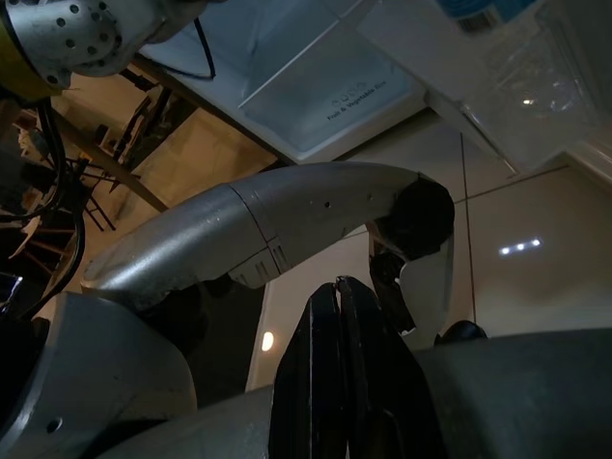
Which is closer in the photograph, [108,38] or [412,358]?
[412,358]

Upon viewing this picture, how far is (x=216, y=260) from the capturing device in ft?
0.96

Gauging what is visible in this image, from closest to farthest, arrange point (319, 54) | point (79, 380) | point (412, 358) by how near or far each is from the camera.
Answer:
1. point (412, 358)
2. point (79, 380)
3. point (319, 54)

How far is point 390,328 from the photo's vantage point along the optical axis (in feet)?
0.28

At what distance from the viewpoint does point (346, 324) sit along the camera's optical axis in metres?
0.09

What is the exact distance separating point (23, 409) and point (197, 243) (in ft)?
0.47

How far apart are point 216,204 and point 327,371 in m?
0.24

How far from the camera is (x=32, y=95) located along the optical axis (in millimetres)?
263

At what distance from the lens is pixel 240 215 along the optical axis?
29.9 centimetres

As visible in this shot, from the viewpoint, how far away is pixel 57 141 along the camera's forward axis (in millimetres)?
318

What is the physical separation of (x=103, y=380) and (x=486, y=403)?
0.16 meters

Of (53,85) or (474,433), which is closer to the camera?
(474,433)

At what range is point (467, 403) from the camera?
83mm

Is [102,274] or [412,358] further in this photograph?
[102,274]

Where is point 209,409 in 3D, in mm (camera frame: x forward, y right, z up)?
(123, -30, -57)

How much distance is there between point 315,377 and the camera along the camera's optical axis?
2.88 inches

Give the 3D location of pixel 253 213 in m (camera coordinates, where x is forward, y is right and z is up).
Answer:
(0.302, -0.041, 0.013)

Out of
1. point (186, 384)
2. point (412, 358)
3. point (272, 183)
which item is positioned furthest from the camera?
point (272, 183)

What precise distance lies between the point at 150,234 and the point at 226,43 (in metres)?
0.61

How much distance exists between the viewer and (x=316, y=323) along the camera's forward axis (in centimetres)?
8.6

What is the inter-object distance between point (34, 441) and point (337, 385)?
5.90 inches

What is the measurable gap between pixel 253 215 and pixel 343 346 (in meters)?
0.23

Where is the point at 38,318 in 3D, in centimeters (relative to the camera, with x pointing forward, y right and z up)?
(19.0, -13.1, -4.3)
